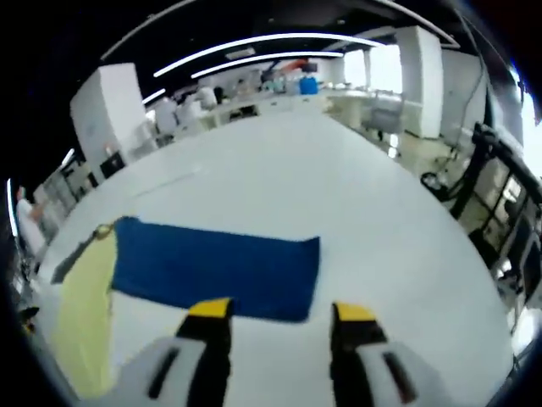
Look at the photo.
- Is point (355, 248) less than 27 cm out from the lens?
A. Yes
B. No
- A.
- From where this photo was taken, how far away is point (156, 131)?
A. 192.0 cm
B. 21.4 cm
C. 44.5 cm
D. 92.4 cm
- A.
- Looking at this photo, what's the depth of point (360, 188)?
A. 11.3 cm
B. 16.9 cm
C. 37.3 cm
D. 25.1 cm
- D.
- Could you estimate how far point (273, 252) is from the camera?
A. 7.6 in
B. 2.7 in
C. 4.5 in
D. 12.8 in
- A.
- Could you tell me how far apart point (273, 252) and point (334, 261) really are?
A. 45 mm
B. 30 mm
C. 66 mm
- C.
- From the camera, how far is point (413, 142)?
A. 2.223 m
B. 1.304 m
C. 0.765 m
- A.
